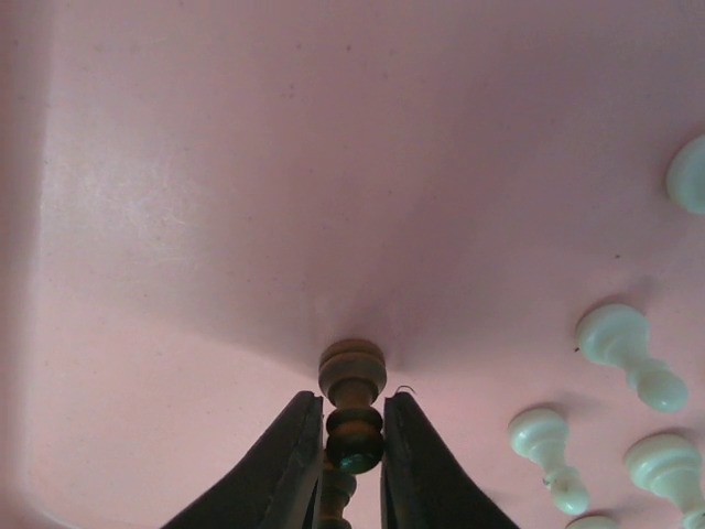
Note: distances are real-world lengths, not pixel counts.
Going straight from the spot at (161,171) to the spot at (615,399) covers five inches.
Between the spot at (3,325) and the spot at (519,514), the more distant from the lens is the spot at (519,514).
As for the spot at (161,171) and the spot at (615,399), the farther away is the spot at (615,399).
In camera coordinates, the spot at (502,335) has a depth of four inches.
The straight-line distance between the spot at (514,155) and the spot at (283,486) is three inches.
